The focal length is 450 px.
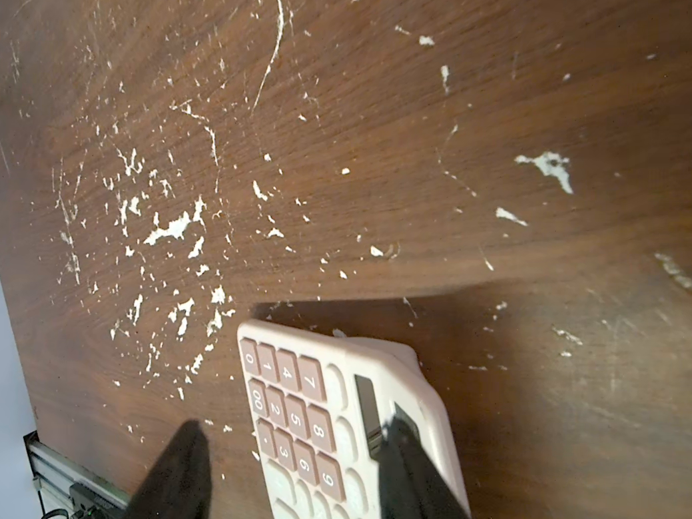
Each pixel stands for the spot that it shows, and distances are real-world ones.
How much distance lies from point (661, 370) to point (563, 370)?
0.026 m

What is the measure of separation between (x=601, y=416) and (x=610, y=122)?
3.41 inches

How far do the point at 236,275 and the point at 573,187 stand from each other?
17.9 centimetres

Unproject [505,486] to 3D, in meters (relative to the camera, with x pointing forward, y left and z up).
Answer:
(0.192, -0.058, -0.078)

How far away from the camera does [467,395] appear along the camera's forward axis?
0.190m

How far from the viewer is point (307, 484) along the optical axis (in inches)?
9.17

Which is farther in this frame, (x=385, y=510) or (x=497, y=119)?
(x=497, y=119)

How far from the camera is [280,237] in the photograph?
23.0 cm

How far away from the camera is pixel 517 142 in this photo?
0.497 feet

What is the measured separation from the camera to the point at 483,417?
189mm

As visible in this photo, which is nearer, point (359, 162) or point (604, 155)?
point (604, 155)

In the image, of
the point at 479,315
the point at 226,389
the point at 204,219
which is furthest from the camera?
the point at 226,389

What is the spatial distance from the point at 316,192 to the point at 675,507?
155mm

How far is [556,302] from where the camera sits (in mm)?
160

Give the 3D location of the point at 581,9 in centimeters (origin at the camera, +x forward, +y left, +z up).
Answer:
(13.1, -6.6, 6.8)

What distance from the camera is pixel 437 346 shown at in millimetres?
192

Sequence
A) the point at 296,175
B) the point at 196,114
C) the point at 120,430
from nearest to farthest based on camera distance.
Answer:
the point at 296,175
the point at 196,114
the point at 120,430

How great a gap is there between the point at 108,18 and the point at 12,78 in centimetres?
23.0

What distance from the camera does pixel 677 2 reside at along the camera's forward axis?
0.120m

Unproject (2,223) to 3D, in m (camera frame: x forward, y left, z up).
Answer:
(0.542, 0.460, 0.044)

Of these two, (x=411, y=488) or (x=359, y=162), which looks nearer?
(x=411, y=488)

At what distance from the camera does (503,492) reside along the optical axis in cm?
19.2

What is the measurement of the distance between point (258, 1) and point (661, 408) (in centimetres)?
20.6
